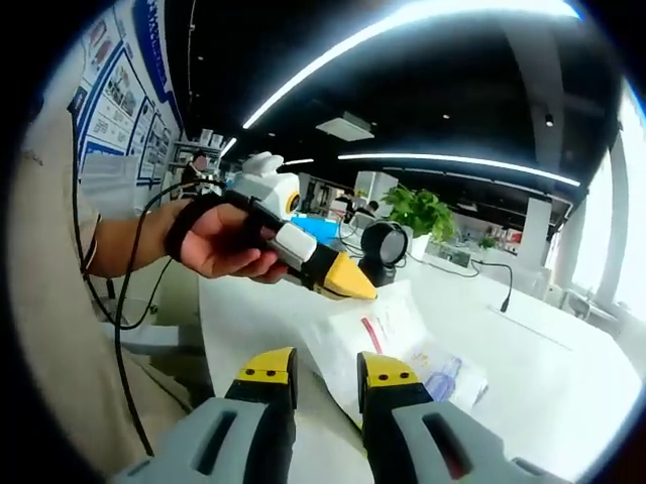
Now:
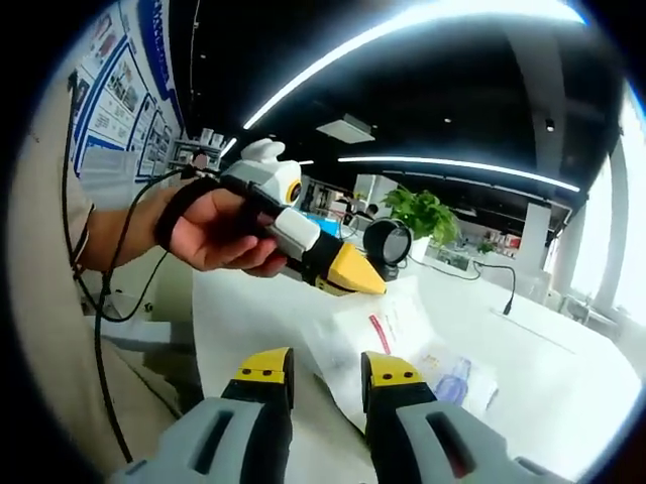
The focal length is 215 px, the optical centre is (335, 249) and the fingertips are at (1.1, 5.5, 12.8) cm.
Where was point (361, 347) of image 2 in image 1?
[356, 347]
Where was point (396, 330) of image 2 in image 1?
[387, 330]
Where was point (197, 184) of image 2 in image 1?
[202, 199]
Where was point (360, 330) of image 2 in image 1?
[354, 331]
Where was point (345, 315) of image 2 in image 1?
[340, 317]
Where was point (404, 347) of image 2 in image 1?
[395, 346]
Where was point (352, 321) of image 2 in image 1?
[346, 324]
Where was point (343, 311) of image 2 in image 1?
[338, 314]
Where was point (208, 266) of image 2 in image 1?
[215, 274]
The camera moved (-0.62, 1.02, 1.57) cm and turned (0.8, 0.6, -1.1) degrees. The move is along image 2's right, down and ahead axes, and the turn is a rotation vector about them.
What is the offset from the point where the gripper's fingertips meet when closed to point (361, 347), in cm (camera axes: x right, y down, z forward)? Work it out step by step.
Same point in image 1: (356, 347)
Lens distortion: too large to triangulate
Estimated depth ≈ 14.1 cm
Right of the camera ≈ 1.9 cm
Down from the camera ≈ 7.0 cm
Offset = (right, down, depth) − fingertips = (1.9, 7.0, 14.1) − (1.1, 5.5, 12.8) = (0.8, 1.5, 1.3) cm
Between the fingers? maybe
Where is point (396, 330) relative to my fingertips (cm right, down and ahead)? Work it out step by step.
Same point in image 1: (387, 330)
Lens distortion: small
Without the rotation = (387, 330) rotated by (-0.8, -0.6, 1.1) degrees = (383, 334)
Parallax in x = 383 − 396 = -13 px
Pixels from centre = 383 − 335 = 48 px
Depth = (focal length × move right − pixels from centre × move ahead) / parallax = (215 × (-0.62) − 48 × 1.57) / (-13) = (-133.3 − 75.36) / (-13) = -208.66 / (-13) = 16.1 cm
Right of the camera ≈ 4.9 cm
Down from the camera ≈ 6.6 cm
Offset = (right, down, depth) − fingertips = (4.9, 6.6, 16.1) − (1.1, 5.5, 12.8) = (3.8, 1.1, 3.3) cm
Between the fingers? no
